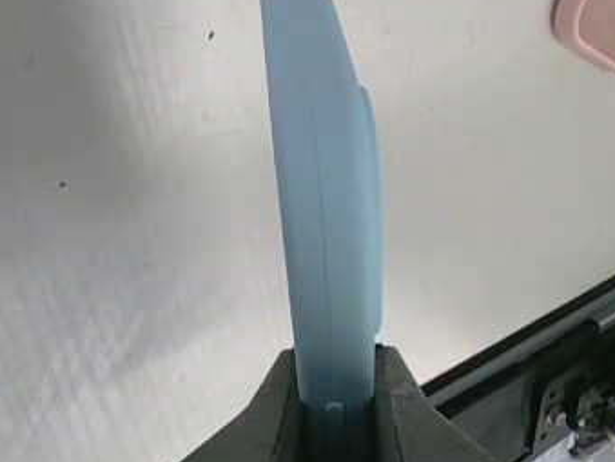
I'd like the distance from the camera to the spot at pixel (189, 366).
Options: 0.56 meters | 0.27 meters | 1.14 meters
0.27 meters
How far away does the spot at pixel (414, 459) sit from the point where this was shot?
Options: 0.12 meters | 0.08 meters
0.08 meters
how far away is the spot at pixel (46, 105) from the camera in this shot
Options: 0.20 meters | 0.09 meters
0.20 meters
